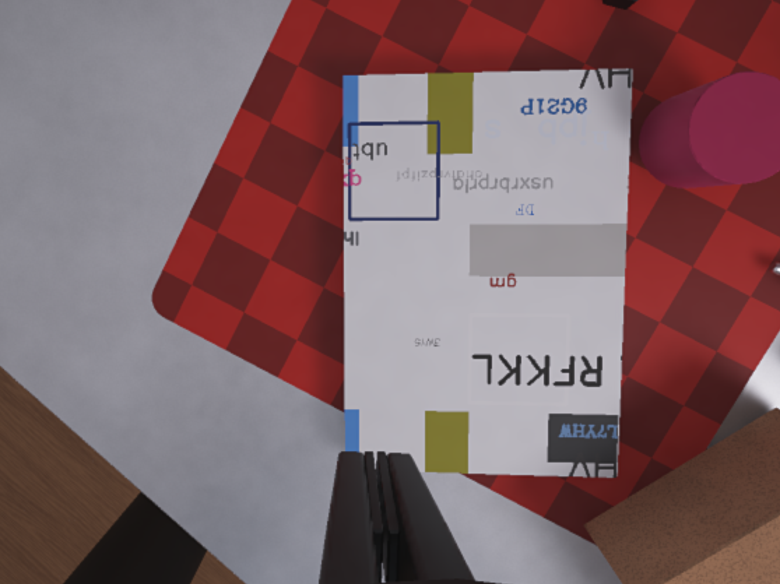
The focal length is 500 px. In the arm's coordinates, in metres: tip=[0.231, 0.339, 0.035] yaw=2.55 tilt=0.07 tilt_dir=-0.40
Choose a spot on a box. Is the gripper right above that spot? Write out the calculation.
Box: pixel (738, 533)
Where the gripper would land: (375, 348)
Gap right in the picture ≈ 0.150 m
Gap up in the picture ≈ -0.058 m
Picture right, in the arm's axes = (cos(yaw), sin(yaw)) = (cos(2.55), sin(2.55)) = (-0.830, 0.558)
Picture up, in the arm's axes = (-sin(yaw), cos(yaw)) = (-0.558, -0.830)
Move = gap right × picture right + gap up × picture up = 0.150 × (-0.830, 0.558) + (-0.058) × (-0.558, -0.830) = (-0.092, 0.132) m
New position = tip + move = (0.231, 0.339) + (-0.092, 0.132) = (0.139, 0.471) m
Distance to move = √((-0.092)² + 0.132²) = 0.161 m
Lined up (within 0.02 m)? 0.161 ≥ 0.02, so no
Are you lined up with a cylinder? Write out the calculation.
Cylinder: pixel (723, 132)
Where the gripper would land: (375, 348)
Gap right in the picture ≈ 0.136 m
Gap up in the picture ≈ 0.104 m
Picture right, in the arm's axes = (cos(yaw), sin(yaw)) = (cos(2.55), sin(2.55)) = (-0.830, 0.558)
Picture up, in the arm's axes = (-sin(yaw), cos(yaw)) = (-0.558, -0.830)
Move = gap right × picture right + gap up × picture up = 0.136 × (-0.830, 0.558) + 0.104 × (-0.558, -0.830) = (-0.171, -0.010) m
New position = tip + move = (0.231, 0.339) + (-0.171, -0.010) = (0.060, 0.329) m
Distance to move = √((-0.171)² + (-0.010)²) = 0.171 m
Lined up (within 0.02 m)? 0.171 ≥ 0.02, so no
